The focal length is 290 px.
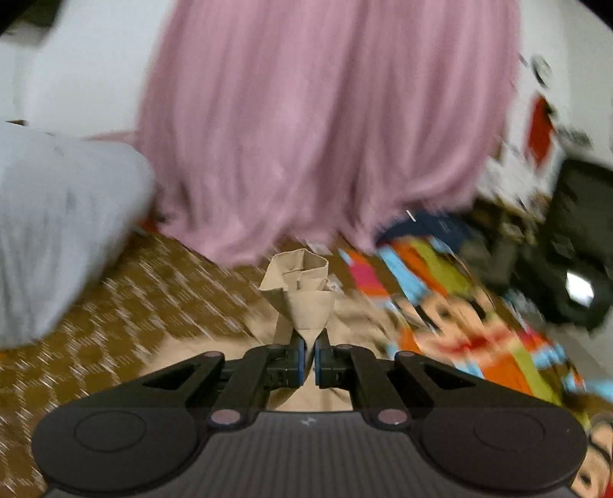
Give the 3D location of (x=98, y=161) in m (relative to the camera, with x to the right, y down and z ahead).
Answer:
(-0.626, -0.312, 0.625)

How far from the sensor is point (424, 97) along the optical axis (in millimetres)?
1023

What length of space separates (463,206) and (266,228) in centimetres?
95.8

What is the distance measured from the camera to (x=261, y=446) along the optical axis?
4.9 centimetres

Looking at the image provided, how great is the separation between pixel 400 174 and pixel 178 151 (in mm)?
929

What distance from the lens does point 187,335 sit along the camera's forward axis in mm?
532

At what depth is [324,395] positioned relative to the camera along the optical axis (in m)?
0.447

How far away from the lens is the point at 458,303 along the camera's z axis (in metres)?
0.745

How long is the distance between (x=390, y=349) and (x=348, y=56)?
1045 millimetres

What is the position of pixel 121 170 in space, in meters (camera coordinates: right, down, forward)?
(-0.571, -0.291, 0.689)

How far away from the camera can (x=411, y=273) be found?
0.914 m

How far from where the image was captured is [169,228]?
3.352 ft

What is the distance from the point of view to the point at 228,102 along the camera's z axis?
2.834ft

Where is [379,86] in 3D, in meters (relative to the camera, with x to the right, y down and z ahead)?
(0.288, -0.750, 0.983)

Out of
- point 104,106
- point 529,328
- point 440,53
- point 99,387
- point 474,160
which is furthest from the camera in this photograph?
point 474,160

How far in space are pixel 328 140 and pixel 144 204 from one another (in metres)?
0.697

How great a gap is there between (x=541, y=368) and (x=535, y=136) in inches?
62.68

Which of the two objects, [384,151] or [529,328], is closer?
[529,328]

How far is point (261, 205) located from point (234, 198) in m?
0.101

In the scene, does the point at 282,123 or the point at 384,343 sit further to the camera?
the point at 282,123

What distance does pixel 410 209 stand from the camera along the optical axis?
128.7cm

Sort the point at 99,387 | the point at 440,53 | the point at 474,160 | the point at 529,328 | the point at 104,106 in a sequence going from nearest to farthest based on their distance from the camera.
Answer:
the point at 99,387, the point at 529,328, the point at 104,106, the point at 440,53, the point at 474,160

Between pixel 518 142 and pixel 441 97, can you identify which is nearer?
pixel 441 97
